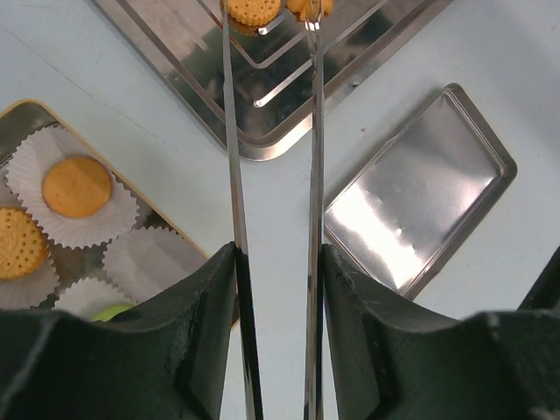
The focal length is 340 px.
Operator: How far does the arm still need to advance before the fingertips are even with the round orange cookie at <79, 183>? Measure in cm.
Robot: roughly 8.6 cm
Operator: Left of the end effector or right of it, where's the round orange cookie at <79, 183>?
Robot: left
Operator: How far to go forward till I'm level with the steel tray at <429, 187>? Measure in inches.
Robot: roughly 5.6 in
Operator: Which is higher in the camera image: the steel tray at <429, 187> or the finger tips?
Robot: the steel tray at <429, 187>
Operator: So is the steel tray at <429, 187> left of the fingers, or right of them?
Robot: right
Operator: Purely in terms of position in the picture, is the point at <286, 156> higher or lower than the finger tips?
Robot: higher
